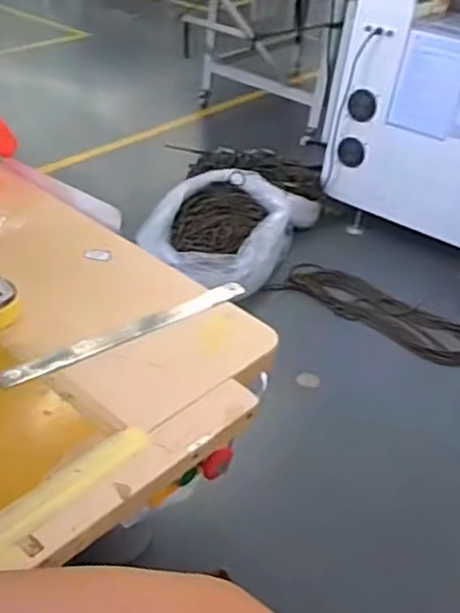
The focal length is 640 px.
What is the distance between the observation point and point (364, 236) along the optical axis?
2546mm

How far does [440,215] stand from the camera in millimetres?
2368

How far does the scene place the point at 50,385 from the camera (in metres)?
0.64

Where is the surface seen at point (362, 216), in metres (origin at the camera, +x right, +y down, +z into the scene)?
(0.504, -0.342, 2.554)

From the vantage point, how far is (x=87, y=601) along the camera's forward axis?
1.162 ft

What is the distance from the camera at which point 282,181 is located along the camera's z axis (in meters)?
2.46

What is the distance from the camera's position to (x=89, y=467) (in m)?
0.56

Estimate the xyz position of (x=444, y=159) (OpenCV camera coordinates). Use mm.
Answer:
(728, -501, 2309)

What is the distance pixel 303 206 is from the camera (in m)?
2.45

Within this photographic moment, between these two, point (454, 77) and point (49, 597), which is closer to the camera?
point (49, 597)

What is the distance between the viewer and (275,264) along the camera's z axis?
227.6 cm

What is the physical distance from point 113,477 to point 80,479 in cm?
3.0

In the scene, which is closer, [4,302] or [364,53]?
[4,302]

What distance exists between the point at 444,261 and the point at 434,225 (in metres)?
0.13

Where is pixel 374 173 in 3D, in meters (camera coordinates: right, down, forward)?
(0.530, -0.491, 2.476)

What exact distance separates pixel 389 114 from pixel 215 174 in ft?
2.09

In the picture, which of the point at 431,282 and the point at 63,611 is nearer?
the point at 63,611

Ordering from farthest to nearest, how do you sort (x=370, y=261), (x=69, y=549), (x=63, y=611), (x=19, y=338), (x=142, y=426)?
(x=370, y=261) → (x=19, y=338) → (x=142, y=426) → (x=69, y=549) → (x=63, y=611)

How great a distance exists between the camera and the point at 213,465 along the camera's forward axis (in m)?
0.65

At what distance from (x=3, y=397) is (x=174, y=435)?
0.17 m

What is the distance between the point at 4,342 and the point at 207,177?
1811 mm

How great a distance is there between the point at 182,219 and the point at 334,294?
0.60 metres

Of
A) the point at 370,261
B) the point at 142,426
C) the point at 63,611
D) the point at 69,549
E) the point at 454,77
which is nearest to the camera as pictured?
the point at 63,611
